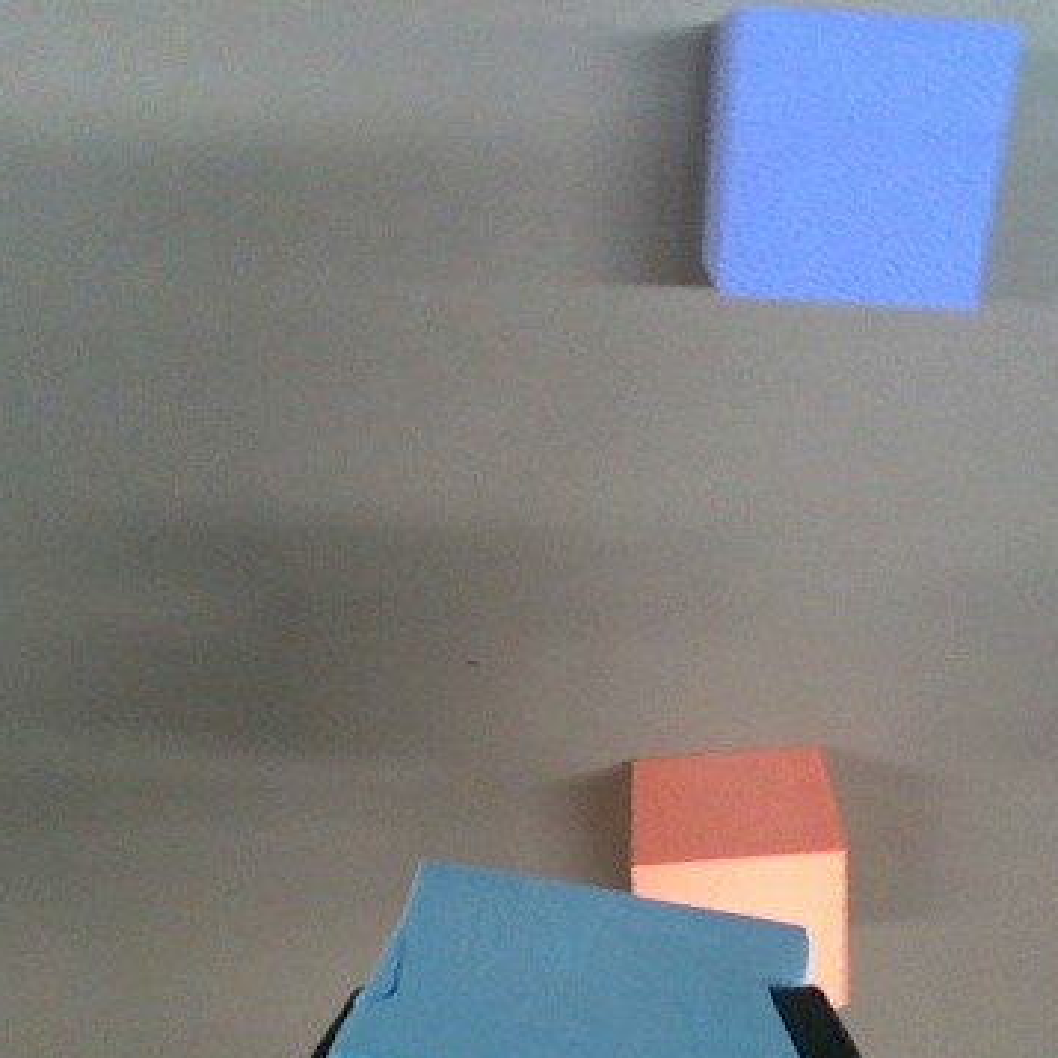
### Estimate the camera's range to the orange block at [736, 831]. Give it in millimeters. Roughly is fine.
343 millimeters

### To grasp the blue block at [854, 155], what opening width is needed? Give it in millimeters. Roughly is fine.
62 millimeters

### What depth would a depth sensor at the camera report for the blue block at [854, 155]? Give it in millimeters. Roughly is fine.
245 millimeters

